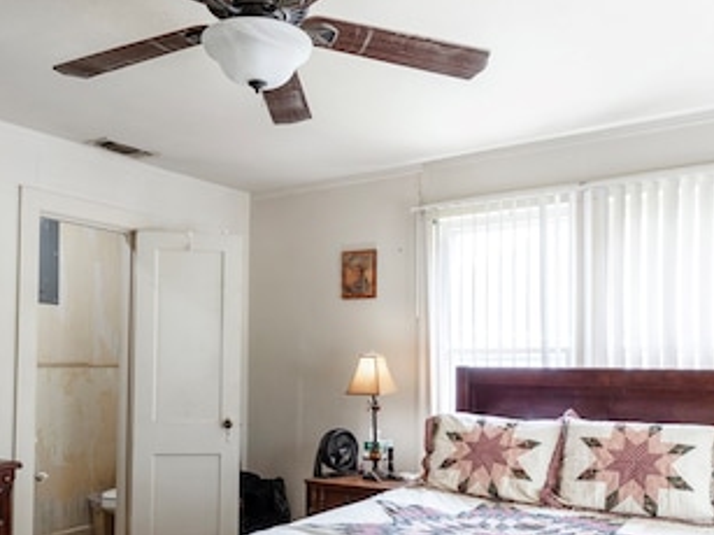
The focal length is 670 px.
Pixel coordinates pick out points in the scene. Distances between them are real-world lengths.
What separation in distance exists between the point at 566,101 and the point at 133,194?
8.44ft

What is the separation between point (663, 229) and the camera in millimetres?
3391

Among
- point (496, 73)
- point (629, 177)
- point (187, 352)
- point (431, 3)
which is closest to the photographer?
point (431, 3)

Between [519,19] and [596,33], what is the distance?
33cm

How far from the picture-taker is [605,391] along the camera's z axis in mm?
3334

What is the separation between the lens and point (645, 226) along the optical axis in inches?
135

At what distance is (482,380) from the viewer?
12.2 ft

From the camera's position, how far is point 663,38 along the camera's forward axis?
263 cm

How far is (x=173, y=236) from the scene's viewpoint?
13.9 feet

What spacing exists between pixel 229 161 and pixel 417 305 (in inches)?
58.1

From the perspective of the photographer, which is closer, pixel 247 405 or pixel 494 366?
pixel 494 366

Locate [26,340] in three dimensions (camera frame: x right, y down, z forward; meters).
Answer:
(-1.75, 0.40, 3.49)

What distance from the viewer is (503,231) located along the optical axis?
12.8 ft

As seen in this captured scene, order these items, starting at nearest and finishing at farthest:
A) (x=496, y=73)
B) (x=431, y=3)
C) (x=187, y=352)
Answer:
(x=431, y=3)
(x=496, y=73)
(x=187, y=352)

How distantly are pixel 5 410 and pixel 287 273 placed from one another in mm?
2075

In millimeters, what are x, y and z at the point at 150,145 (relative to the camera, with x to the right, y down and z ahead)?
(-1185, -681, 3901)

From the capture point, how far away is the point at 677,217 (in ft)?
11.0

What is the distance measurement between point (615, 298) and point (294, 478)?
2.45 m

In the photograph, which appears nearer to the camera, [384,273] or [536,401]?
[536,401]

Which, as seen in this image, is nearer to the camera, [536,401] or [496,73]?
[496,73]

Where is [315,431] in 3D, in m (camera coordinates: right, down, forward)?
(-0.29, 1.14, 4.50)

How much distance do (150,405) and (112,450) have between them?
1.35m

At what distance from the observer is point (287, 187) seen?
485 cm
